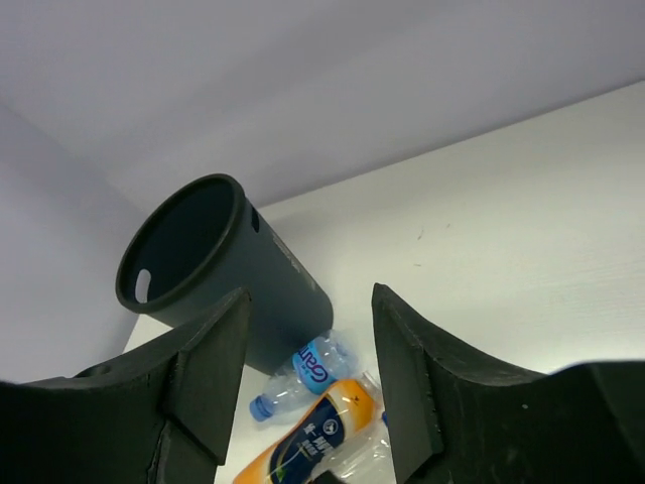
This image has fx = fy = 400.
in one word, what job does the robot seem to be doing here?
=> tidying
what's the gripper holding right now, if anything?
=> nothing, the jaws look open
Measure the orange bottle at (313, 439) to pixel (420, 382), straight line. (Unit: cm) Number only.
=> 40.8
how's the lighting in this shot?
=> it's fairly soft and even, with the gripper looking quite dark against the pale surface.
